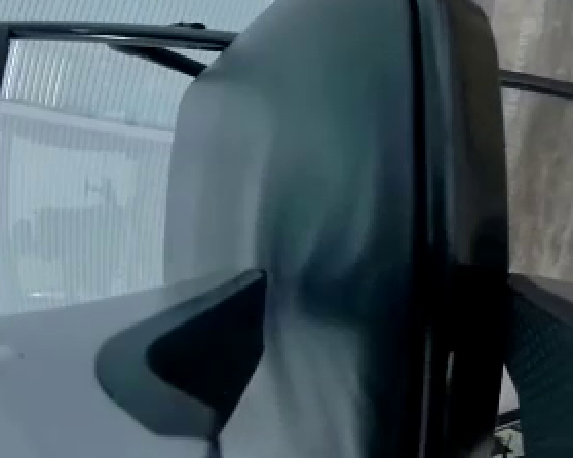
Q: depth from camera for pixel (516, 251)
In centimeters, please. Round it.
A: 39 cm
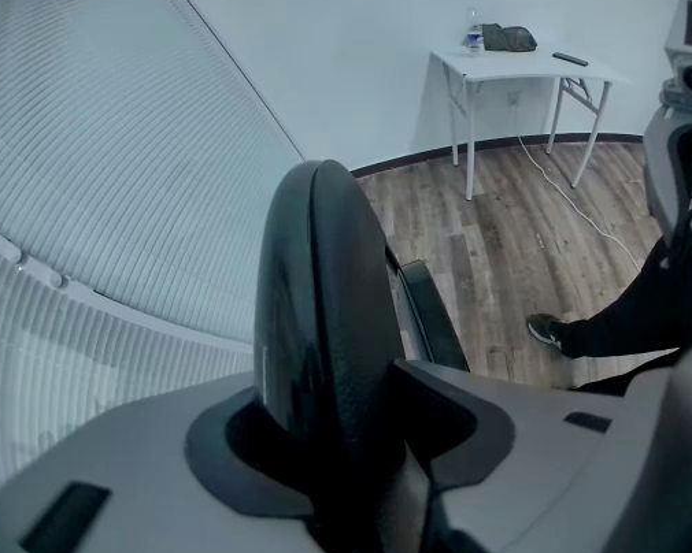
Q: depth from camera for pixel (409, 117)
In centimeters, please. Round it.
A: 111 cm
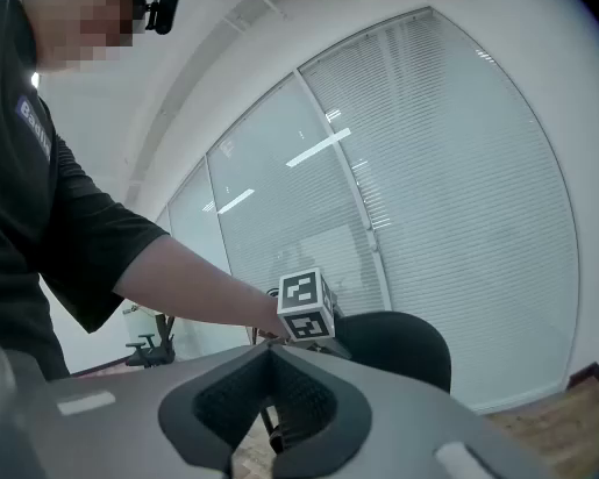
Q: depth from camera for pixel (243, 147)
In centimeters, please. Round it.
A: 130 cm
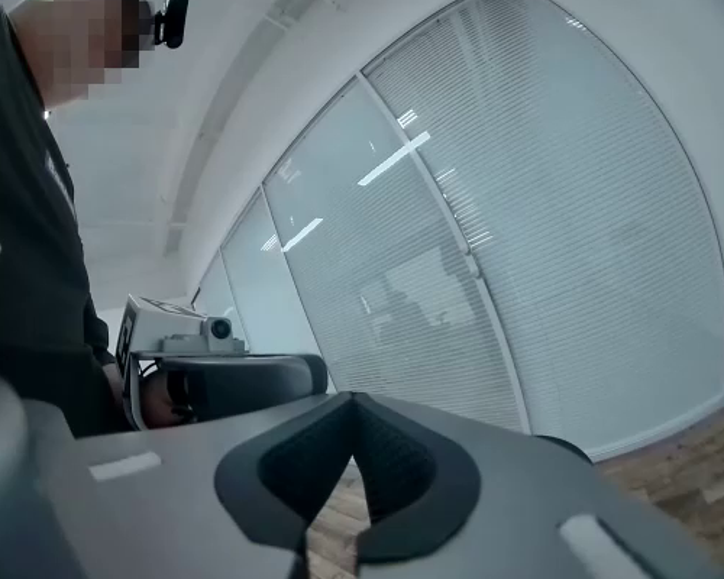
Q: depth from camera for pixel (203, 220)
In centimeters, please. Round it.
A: 240 cm
